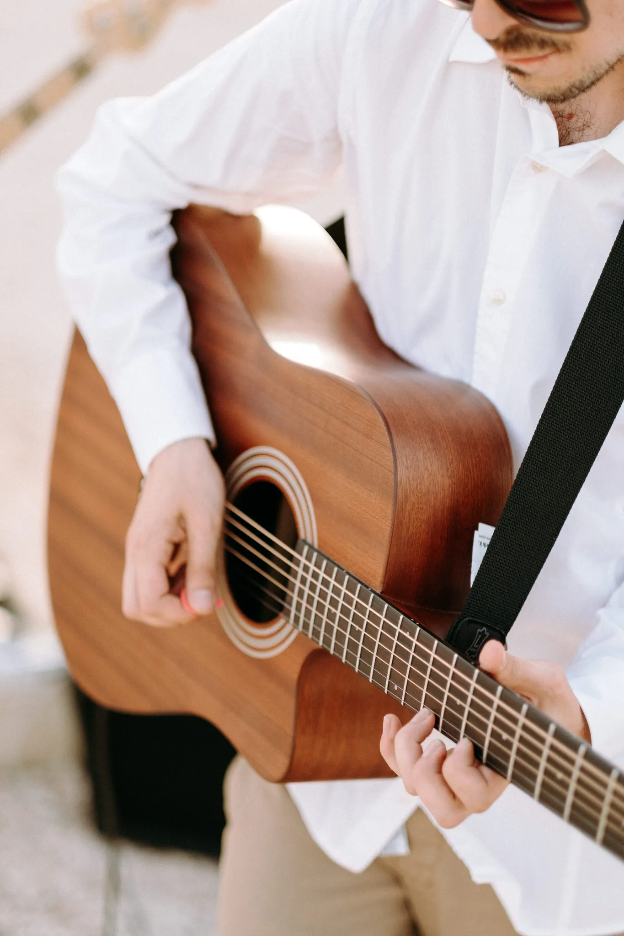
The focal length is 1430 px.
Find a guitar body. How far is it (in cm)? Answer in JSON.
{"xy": [301, 445], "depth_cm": 113.5}
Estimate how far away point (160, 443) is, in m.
1.21
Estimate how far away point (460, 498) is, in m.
1.06
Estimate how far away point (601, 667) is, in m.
1.01
